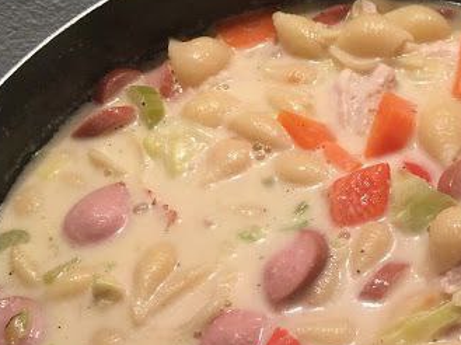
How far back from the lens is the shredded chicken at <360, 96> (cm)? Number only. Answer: 49.9
